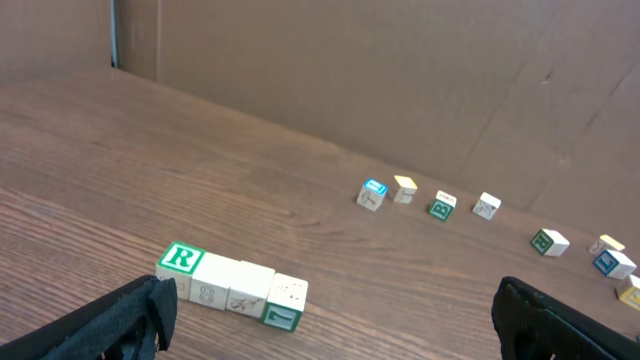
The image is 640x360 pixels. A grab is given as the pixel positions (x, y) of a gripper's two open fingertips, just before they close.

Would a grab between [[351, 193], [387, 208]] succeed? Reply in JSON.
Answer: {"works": true}

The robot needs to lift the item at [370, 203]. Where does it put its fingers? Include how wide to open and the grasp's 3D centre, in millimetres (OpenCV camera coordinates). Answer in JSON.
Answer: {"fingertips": [[353, 191], [387, 208]], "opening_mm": 53, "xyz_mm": [71, 28, 469]}

